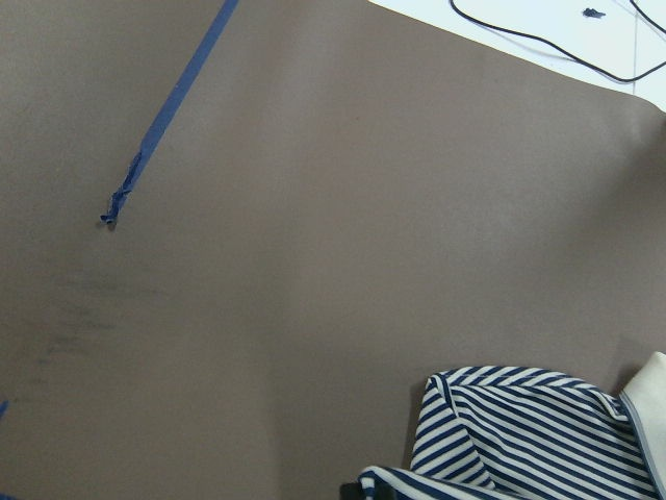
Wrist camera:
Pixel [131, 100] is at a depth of 322 mm.
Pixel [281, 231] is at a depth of 303 mm.
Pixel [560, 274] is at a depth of 325 mm.
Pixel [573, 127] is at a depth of 379 mm.
